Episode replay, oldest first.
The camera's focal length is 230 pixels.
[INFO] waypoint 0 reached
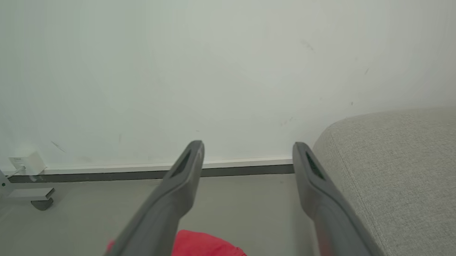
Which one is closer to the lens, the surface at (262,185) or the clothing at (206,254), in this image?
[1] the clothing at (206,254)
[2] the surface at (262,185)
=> 1
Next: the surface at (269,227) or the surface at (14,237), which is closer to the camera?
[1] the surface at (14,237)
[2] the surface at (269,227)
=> 2
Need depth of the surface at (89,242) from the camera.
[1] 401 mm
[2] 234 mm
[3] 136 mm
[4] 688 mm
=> 4
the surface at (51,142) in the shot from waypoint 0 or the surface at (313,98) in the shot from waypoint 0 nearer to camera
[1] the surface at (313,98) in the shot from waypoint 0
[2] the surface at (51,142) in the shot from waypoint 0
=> 1
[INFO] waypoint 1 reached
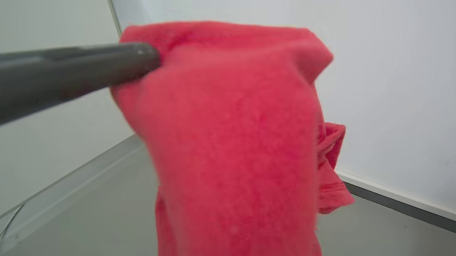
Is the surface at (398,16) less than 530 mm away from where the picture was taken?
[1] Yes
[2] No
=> 1
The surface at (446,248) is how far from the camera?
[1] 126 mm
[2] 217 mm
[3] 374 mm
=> 3
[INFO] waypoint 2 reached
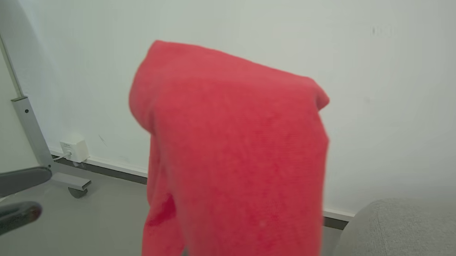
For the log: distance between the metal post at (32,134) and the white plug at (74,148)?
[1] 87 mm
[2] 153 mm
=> 2
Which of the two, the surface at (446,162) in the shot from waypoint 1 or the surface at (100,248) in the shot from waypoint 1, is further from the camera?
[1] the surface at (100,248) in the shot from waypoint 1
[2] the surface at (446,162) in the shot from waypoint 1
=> 1
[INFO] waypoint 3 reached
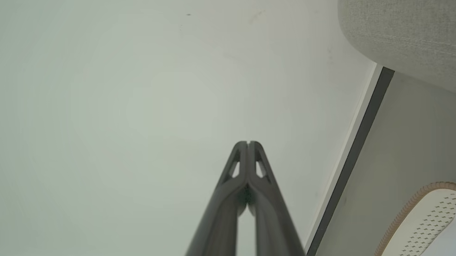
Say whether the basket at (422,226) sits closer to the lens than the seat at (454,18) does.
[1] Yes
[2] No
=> 2
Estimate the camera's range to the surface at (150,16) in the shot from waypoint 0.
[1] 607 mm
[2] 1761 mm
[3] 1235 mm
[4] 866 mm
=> 1
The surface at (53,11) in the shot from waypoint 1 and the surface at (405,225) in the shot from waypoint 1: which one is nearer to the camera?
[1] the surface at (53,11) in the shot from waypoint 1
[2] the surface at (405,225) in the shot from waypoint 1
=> 2
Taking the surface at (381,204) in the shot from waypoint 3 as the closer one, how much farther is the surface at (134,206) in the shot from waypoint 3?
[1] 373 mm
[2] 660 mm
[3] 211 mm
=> 3
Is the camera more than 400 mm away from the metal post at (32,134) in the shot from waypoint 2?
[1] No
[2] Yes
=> 2
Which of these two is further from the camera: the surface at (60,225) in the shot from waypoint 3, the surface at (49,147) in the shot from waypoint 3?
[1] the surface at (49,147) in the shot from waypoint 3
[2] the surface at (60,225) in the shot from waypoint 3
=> 2
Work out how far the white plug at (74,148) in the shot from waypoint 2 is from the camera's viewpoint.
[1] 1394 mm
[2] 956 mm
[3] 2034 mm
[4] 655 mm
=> 2
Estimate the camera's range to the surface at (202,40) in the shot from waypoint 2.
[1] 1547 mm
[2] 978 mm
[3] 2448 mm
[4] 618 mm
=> 4
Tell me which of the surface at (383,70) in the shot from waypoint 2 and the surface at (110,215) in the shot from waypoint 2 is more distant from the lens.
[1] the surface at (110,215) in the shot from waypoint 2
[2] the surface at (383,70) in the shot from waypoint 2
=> 1
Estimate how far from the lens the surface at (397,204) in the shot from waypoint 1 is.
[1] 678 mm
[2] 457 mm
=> 2
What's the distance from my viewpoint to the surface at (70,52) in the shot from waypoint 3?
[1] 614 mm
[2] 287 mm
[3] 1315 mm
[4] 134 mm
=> 1
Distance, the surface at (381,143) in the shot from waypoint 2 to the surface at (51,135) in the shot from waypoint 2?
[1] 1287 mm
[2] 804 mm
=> 1
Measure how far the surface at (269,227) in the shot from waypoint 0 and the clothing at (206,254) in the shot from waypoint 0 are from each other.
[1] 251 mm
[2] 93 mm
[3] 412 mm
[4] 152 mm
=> 1
